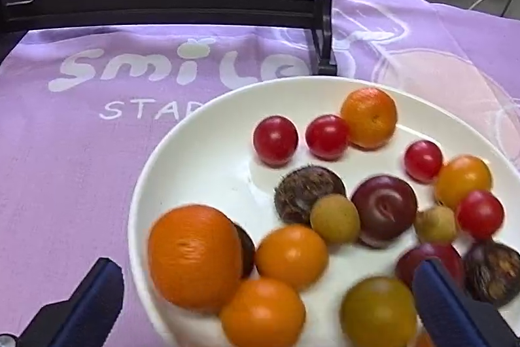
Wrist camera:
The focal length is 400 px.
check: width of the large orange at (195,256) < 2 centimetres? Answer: No
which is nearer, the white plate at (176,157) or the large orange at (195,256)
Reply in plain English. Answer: Looks like the large orange.
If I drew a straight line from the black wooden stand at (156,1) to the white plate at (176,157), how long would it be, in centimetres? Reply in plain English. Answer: Straight line: 19.7 centimetres.
